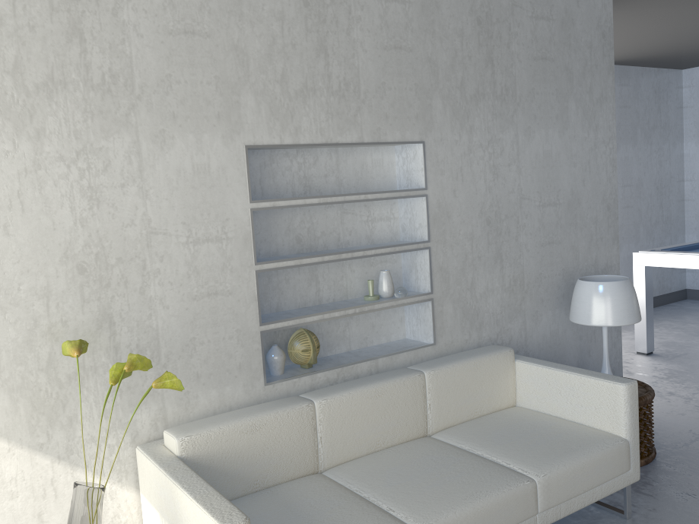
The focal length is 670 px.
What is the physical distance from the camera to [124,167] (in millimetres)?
2425

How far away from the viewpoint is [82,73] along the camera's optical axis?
233 cm

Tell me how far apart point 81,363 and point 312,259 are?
1009mm

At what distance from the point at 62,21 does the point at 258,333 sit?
1351 millimetres

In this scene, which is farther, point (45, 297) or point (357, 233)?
point (357, 233)

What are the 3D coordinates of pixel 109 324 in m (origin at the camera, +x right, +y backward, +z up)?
(-0.87, -2.42, -0.22)

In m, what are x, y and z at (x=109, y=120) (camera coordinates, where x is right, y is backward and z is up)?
(-0.85, -2.39, 0.50)

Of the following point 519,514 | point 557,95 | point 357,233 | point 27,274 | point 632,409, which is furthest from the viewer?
point 557,95

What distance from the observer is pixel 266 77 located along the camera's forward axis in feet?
8.93

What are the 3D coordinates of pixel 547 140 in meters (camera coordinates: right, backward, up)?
(1.08, -3.68, 0.66)

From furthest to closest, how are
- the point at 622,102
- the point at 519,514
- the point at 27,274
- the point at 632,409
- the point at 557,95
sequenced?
the point at 622,102
the point at 557,95
the point at 632,409
the point at 519,514
the point at 27,274

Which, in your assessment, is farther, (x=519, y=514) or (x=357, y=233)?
(x=357, y=233)

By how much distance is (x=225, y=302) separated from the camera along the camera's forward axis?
267 cm

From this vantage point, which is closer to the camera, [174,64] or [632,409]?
[174,64]

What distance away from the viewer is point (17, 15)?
2204 millimetres

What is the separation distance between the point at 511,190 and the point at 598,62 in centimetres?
103

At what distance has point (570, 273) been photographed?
385 centimetres

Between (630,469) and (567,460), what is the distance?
0.42m

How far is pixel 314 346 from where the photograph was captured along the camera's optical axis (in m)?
2.97

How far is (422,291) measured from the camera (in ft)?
10.9

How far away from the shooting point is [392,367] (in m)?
3.16

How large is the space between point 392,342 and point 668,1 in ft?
9.28

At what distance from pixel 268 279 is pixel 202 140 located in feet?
2.37
